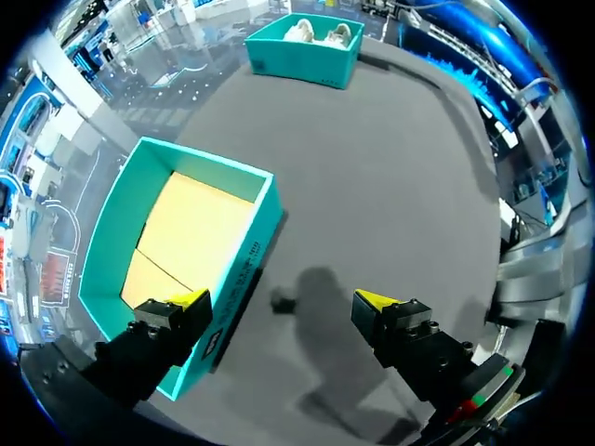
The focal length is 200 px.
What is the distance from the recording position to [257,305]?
32.8cm

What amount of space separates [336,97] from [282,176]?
296 mm

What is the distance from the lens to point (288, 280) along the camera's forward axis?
33.9 centimetres

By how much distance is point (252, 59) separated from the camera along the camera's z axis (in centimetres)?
43.8

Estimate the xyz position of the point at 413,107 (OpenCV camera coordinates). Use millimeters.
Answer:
(376, -356, 444)

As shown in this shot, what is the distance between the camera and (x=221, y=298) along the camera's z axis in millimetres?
215

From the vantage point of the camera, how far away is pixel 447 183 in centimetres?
37.3

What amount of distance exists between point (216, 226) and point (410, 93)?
71.0 cm

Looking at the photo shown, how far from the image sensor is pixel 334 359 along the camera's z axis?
293mm

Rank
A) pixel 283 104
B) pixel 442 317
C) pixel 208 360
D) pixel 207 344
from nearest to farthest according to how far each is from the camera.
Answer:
pixel 207 344, pixel 208 360, pixel 442 317, pixel 283 104

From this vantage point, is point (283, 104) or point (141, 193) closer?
point (141, 193)

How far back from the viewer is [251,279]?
0.335 m

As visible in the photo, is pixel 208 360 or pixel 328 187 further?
pixel 328 187

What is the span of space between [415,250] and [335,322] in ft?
0.697

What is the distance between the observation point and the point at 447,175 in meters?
0.379

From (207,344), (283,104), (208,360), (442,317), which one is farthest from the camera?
(283,104)

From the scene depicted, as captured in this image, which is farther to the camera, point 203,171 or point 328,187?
point 328,187

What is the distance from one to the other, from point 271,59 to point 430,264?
66.8 cm

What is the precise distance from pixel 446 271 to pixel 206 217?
52.5 centimetres

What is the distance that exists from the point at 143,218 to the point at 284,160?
1.154 ft

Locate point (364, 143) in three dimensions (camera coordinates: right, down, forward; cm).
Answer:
(17.0, -18.3, 40.8)

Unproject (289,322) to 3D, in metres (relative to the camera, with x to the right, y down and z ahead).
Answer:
(-0.003, 0.178, 0.318)

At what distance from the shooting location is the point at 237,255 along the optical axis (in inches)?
8.58
